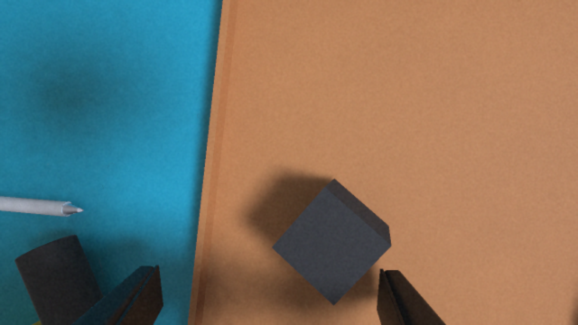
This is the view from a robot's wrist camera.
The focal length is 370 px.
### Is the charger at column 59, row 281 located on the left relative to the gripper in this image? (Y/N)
Y

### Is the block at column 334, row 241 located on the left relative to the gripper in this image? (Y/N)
N

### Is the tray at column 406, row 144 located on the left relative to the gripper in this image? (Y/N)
N

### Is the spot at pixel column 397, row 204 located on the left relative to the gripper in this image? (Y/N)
N

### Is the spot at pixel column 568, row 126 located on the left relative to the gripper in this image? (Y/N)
N

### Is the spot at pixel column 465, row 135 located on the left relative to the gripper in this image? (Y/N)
N

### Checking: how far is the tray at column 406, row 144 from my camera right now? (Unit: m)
~0.136 meters

